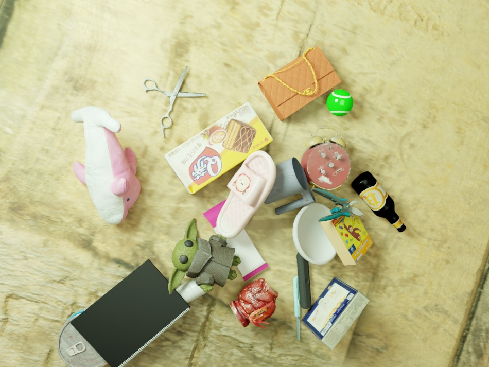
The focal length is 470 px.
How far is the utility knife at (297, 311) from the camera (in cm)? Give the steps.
Opposite edges: (295, 275), (298, 340)
Real size across the view ≈ 16.3 cm
Size in the image = √((298 - 295)² + (340 - 275)²) = 65 px
Distance = focal length · real size / size in the image = 470 · 16.3 / 65 = 117.9 cm
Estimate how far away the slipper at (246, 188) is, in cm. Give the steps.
Opposite edges: (270, 157), (217, 233)
Real size across the view ≈ 21.0 cm
Size in the image = √((270 - 217)² + (233 - 157)²) = 93 px
Distance = focal length · real size / size in the image = 470 · 21.0 / 93 = 106.1 cm
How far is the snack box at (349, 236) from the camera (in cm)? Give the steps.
Opposite edges: (330, 219), (355, 264)
Real size across the view ≈ 12.7 cm
Size in the image = √((355 - 330)² + (264 - 219)²) = 51 px
Distance = focal length · real size / size in the image = 470 · 12.7 / 51 = 117.0 cm
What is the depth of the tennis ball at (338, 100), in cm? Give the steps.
Opposite edges: (326, 102), (353, 102)
Real size across the view ≈ 6.7 cm
Size in the image = 353 - 326 = 27 px
Distance = focal length · real size / size in the image = 470 · 6.7 / 27 = 116.6 cm
